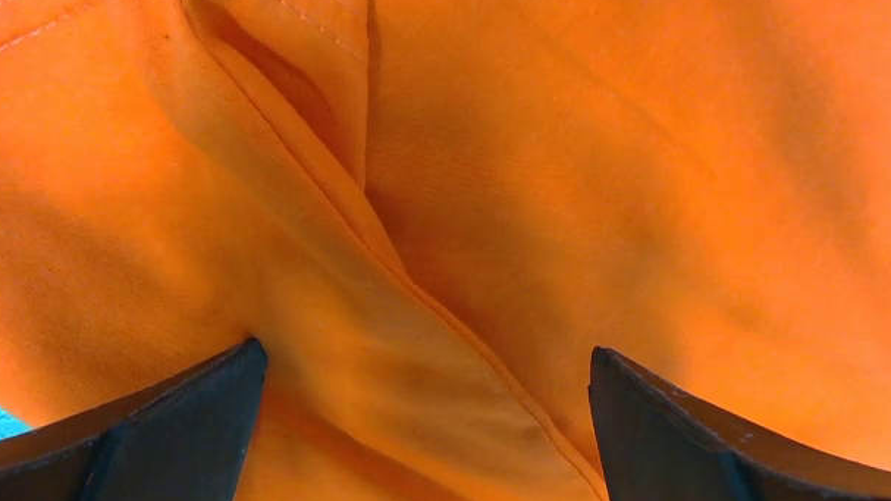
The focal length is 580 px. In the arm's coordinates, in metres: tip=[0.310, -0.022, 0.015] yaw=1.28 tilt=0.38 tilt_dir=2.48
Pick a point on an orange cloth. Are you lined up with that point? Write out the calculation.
Orange cloth: pixel (439, 163)
Spot straight below the gripper: (422, 357)
Error right in the picture ≈ 0.005 m
Error up in the picture ≈ 0.050 m
Picture right, in the arm's axes = (cos(yaw), sin(yaw)) = (cos(1.28), sin(1.28)) = (0.287, 0.958)
Picture up, in the arm's axes = (-sin(yaw), cos(yaw)) = (-0.958, 0.287)
Move = error right × picture right + error up × picture up = 0.005 × (0.287, 0.958) + 0.050 × (-0.958, 0.287) = (-0.046, 0.019) m
Target = tip + move = (0.310, -0.022) + (-0.046, 0.019) = (0.264, -0.003) m
Length of the move = √((-0.046)² + 0.019²) = 0.050 m
Lined up (within 0.02 m)? 0.050 ≥ 0.02, so no
